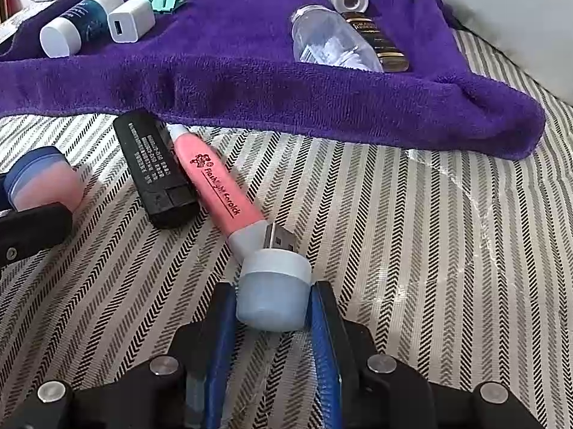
Does nudging the pale blue cap near (271, 288) on its right side, as the camera sees it, move it closer or farther, relative to the black rectangular stick near (154, 167)?
Answer:
closer
Packing a shelf left to right in the order shown in the photo, does the pale blue cap near (271, 288) go in after or before the black rectangular stick near (154, 167)?
Answer:
after
In a camera coordinate system whose z axis points into the scene, would the black rectangular stick near (154, 167) sit at a higher z than the pale blue cap near (271, 288)?
Answer:
yes
A list sorted from nearest to farthest from the camera puts the black rectangular stick near (154, 167) before the pale blue cap near (271, 288). Is that order correct or wrong?
Answer:
wrong
